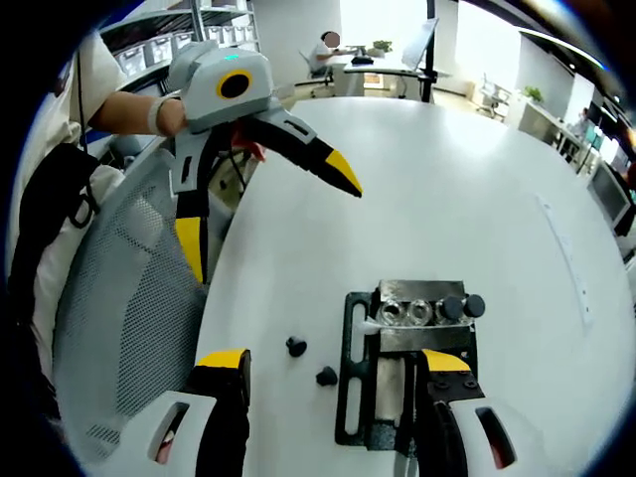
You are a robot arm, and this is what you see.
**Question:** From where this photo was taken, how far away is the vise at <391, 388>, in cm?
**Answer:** Approximately 13.9 cm.

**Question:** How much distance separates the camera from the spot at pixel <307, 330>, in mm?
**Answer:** 196 mm, roughly.

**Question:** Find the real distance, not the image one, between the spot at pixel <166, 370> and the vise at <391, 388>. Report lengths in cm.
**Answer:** Around 25.2 cm.

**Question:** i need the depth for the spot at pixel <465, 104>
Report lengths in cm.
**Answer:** The depth is 272.5 cm.

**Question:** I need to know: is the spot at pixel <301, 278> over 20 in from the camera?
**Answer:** Nope

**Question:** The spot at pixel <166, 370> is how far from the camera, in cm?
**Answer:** Roughly 17.1 cm.

